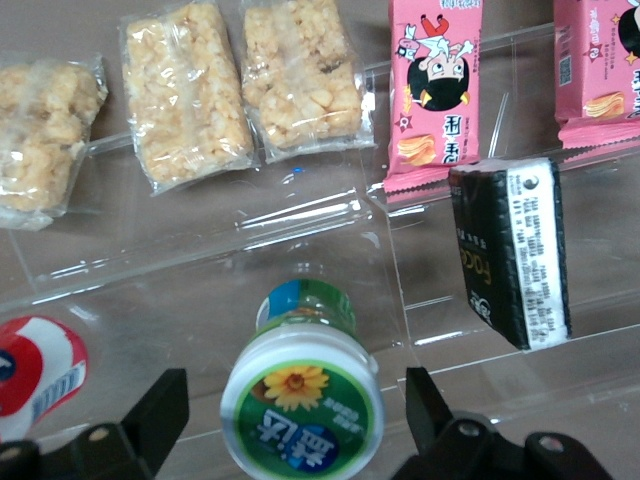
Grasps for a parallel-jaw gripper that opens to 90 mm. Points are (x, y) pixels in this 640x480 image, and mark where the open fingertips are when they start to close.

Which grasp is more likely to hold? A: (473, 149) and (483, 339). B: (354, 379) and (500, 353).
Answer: A

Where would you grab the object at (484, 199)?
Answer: [[485, 338], [508, 145]]

